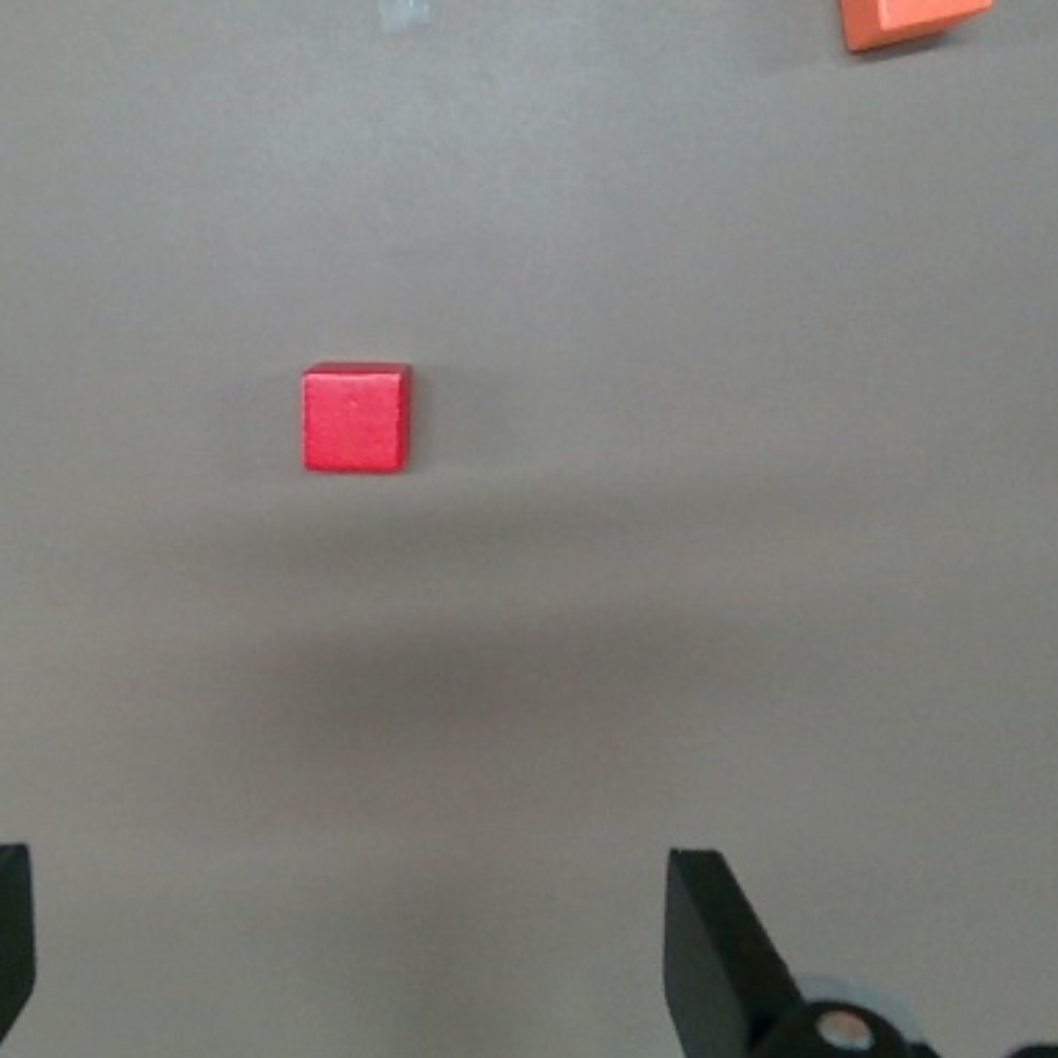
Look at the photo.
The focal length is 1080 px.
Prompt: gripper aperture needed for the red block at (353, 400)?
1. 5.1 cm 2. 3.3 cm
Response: 1

